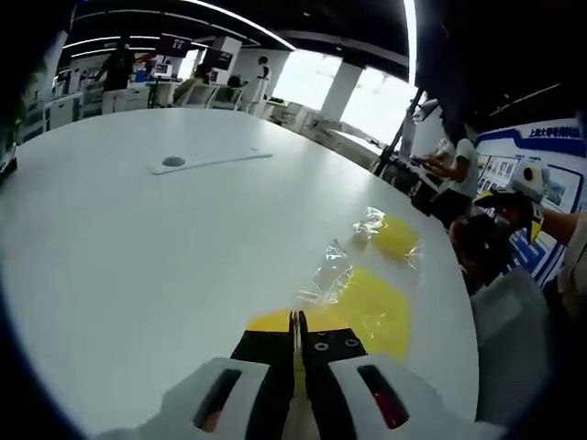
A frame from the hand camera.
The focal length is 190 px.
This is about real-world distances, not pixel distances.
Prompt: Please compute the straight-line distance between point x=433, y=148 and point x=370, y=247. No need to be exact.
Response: approximately 478 centimeters

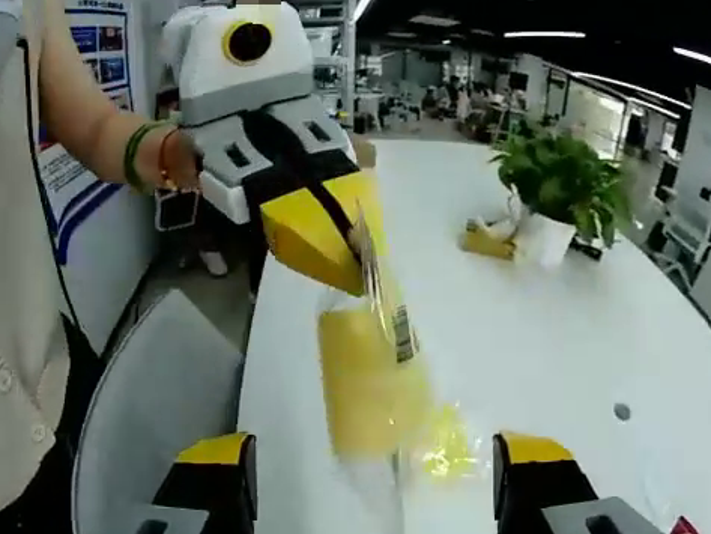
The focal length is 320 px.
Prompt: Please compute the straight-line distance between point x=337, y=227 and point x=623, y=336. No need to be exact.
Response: approximately 68 centimeters

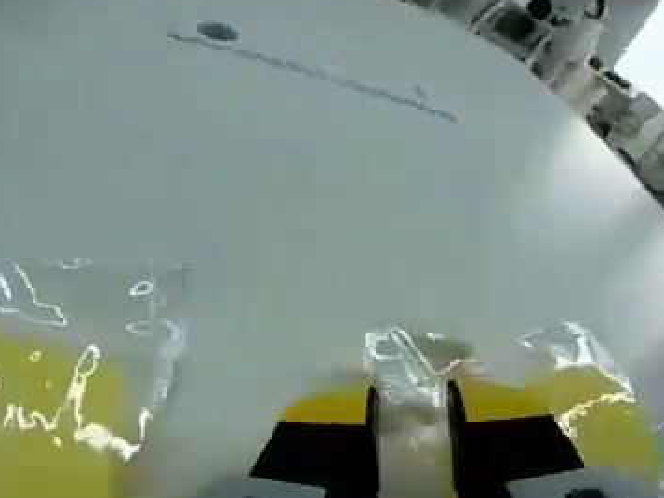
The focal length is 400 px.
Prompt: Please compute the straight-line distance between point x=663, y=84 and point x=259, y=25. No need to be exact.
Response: approximately 546 centimeters

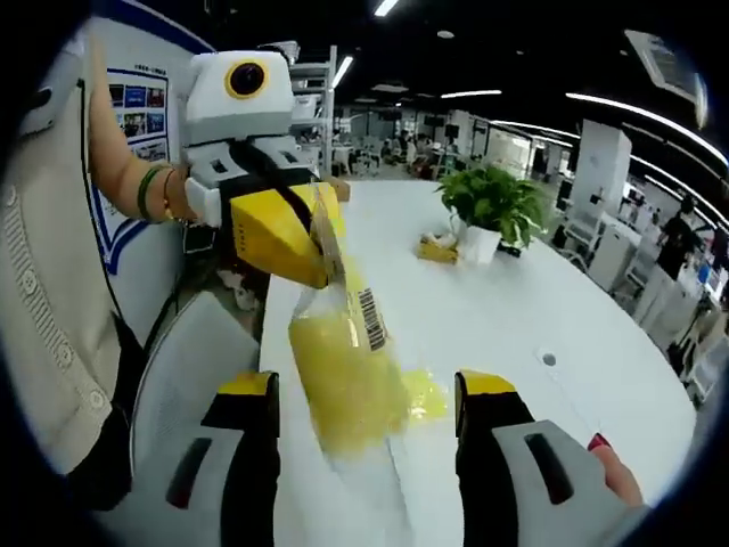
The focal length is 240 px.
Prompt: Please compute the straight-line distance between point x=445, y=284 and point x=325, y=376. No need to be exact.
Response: approximately 62 centimeters

